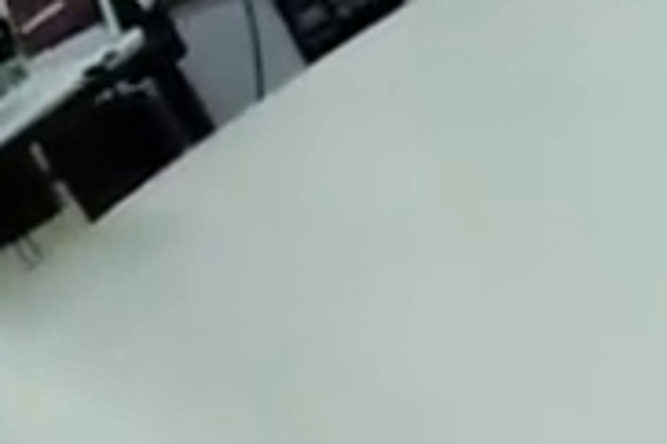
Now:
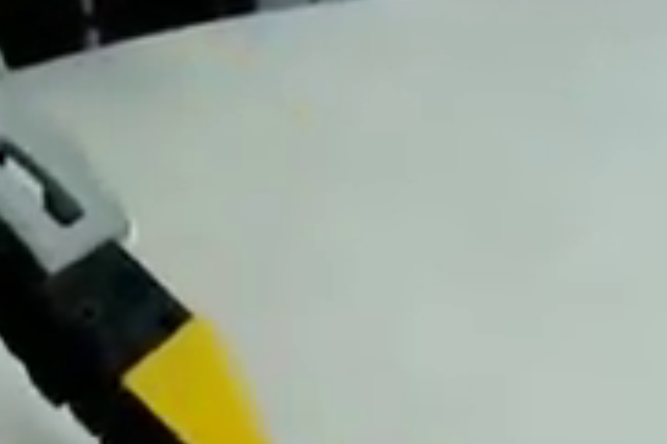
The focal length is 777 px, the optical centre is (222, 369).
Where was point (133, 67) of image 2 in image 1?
[131, 229]
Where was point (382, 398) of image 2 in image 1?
[464, 443]
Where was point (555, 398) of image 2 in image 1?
[596, 383]
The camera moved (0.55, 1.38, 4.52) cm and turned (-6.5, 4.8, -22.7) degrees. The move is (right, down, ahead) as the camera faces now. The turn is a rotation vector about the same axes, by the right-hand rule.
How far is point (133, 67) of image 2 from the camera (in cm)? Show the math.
Same point in image 1: (131, 229)
Lens distortion: too large to triangulate
Depth by eye ≈ 50.9 cm
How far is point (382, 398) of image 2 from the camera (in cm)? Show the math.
Same point in image 1: (464, 443)
Lens distortion: too large to triangulate
Depth by eye ≈ 21.1 cm
